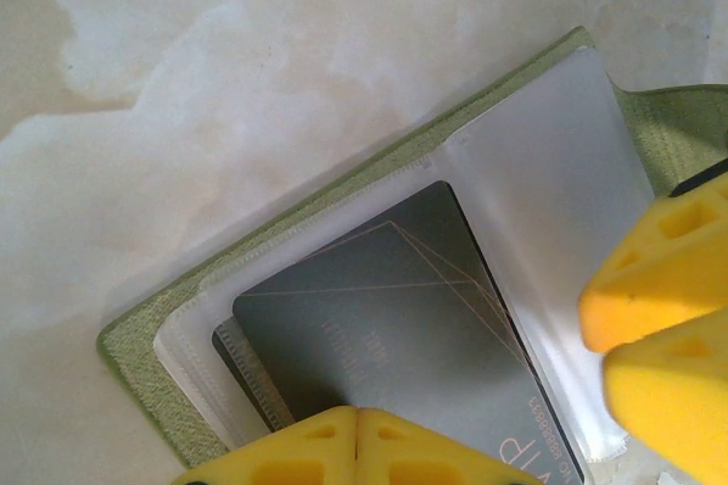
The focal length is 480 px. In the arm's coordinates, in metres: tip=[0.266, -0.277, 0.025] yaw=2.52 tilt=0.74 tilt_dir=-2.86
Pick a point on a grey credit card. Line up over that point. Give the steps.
Grey credit card: at (396, 316)
Going straight down, the gripper lands at: (331, 422)
Offset right in the picture ≈ 0.010 m
Offset up in the picture ≈ 0.023 m
Picture right, in the arm's axes = (cos(yaw), sin(yaw)) = (cos(2.52), sin(2.52)) = (-0.813, 0.582)
Picture up, in the arm's axes = (-sin(yaw), cos(yaw)) = (-0.582, -0.813)
Move = offset right × picture right + offset up × picture up = 0.010 × (-0.813, 0.582) + 0.023 × (-0.582, -0.813) = (-0.022, -0.013) m
Target = tip + move = (0.266, -0.277) + (-0.022, -0.013) = (0.244, -0.290) m
Length of the move = √((-0.022)² + (-0.013)²) = 0.026 m
Lined up to begin with (within 0.02 m)? 0.026 ≥ 0.02, so no
